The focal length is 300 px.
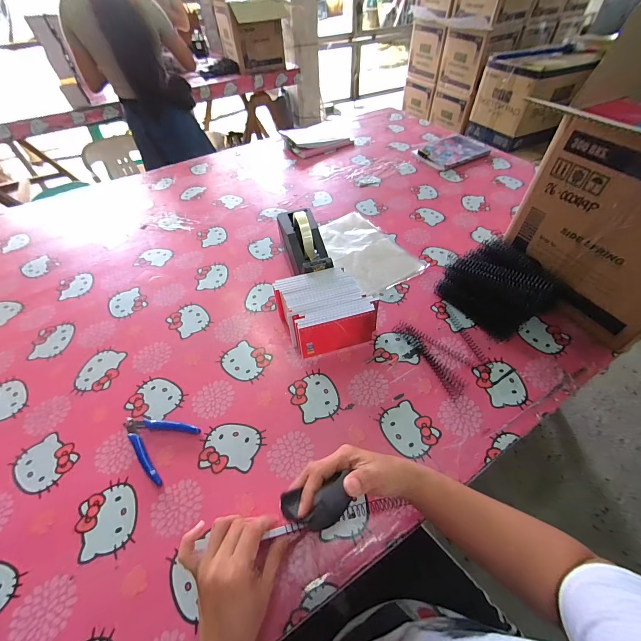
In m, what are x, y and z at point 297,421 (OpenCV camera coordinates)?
(-0.035, 0.158, 0.472)

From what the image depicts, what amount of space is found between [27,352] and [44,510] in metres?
0.315

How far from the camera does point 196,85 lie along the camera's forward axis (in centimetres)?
169.9

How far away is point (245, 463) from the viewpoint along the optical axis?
1.435ft

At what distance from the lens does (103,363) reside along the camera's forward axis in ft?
1.792

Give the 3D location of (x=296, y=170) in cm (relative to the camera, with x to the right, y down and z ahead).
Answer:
(-7.7, -49.1, 99.4)

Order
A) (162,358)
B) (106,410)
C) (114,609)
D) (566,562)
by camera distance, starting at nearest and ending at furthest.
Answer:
(566,562), (114,609), (106,410), (162,358)

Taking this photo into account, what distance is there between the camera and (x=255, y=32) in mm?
1580

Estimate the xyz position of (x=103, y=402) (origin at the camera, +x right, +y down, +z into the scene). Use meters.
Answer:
(-0.361, 0.137, 0.503)

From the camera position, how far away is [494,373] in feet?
1.681

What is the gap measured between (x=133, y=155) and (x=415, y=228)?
229.3cm

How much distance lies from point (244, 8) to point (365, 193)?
145.2cm

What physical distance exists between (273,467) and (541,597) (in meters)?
0.319

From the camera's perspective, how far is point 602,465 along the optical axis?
118.4 cm

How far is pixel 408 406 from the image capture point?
48.2 cm

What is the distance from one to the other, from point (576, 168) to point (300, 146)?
83.8 centimetres

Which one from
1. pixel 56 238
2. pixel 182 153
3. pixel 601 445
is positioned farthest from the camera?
pixel 182 153

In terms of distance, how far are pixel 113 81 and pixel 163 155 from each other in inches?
12.75

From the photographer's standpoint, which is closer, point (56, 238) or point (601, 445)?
point (56, 238)

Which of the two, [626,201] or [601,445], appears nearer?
[626,201]

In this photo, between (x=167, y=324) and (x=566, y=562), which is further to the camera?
(x=167, y=324)

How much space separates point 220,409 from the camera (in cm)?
48.8

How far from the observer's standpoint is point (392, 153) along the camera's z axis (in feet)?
3.442
